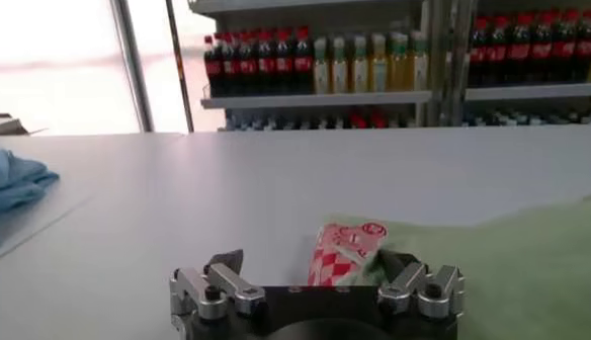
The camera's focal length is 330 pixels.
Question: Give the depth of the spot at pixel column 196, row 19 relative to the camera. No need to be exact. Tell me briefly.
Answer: The spot at pixel column 196, row 19 lies at roughly 176cm from the camera.

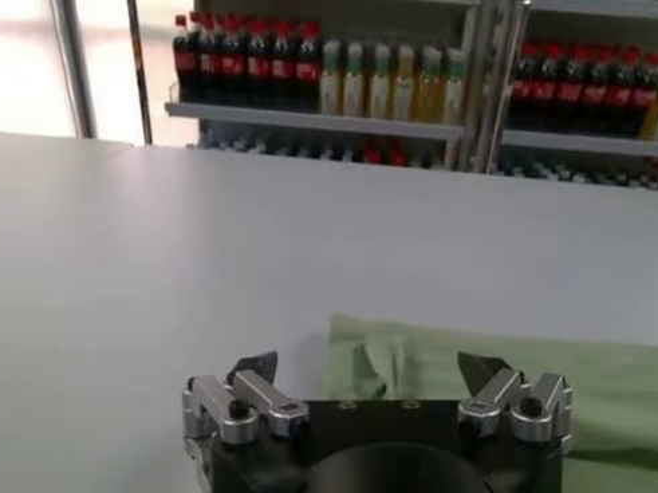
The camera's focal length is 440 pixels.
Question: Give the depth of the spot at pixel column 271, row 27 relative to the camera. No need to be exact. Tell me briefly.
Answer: The spot at pixel column 271, row 27 lies at roughly 132cm from the camera.

